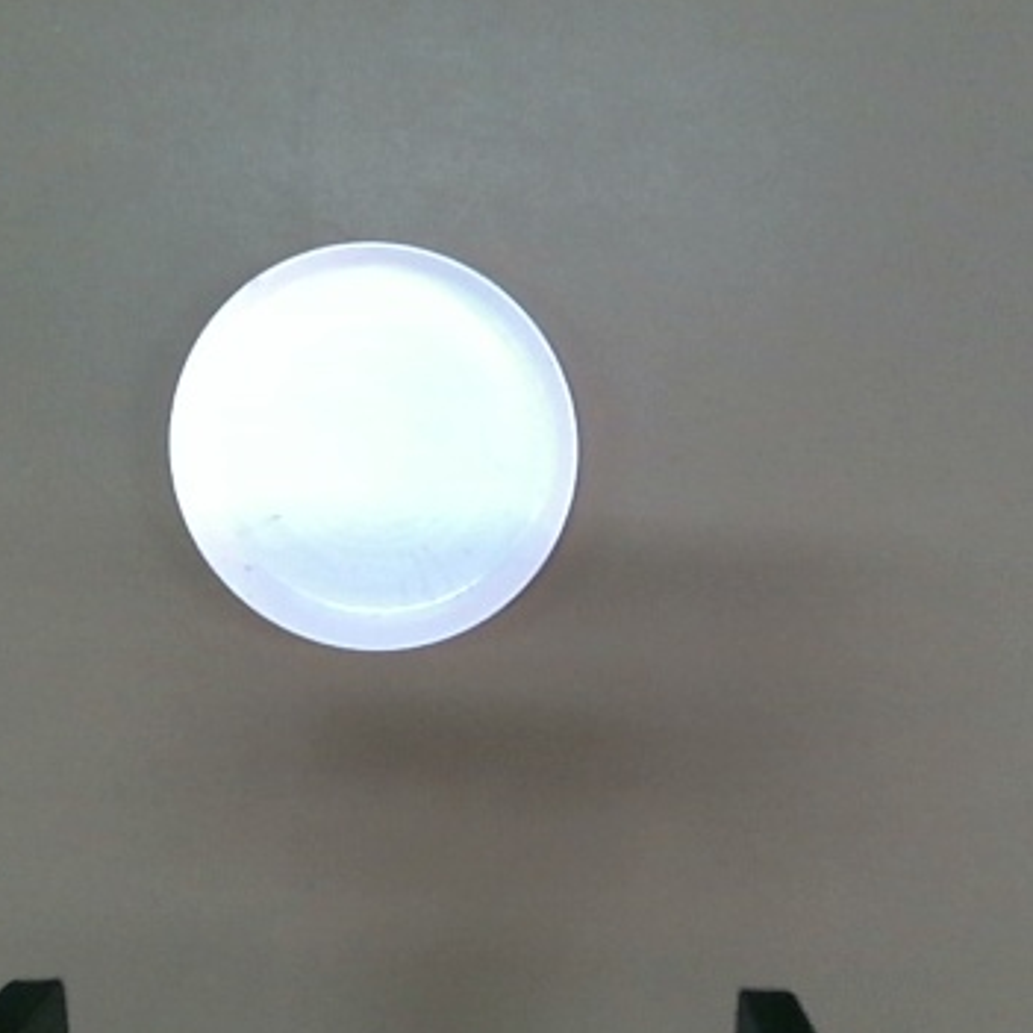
[request] I'm about to grab the white plate @ 372,437. How wide is it? (in mm)
[reply] 184 millimetres
